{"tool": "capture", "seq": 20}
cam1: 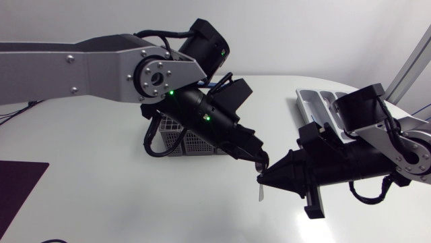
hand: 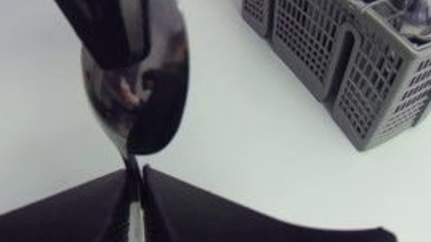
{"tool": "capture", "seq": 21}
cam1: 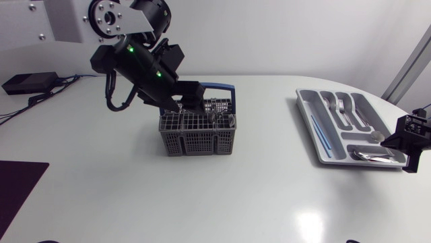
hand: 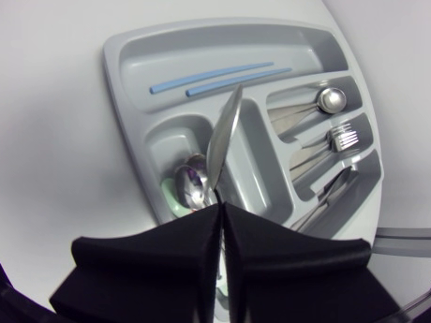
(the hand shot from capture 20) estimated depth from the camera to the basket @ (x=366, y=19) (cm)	22.6
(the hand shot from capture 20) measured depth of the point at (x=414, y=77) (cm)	23.5
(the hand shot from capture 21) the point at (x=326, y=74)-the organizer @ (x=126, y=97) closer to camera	organizer @ (x=126, y=97)
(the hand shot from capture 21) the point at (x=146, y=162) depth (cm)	15.5
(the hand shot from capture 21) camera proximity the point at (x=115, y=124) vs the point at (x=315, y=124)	point at (x=115, y=124)
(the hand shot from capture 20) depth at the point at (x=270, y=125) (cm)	31.7
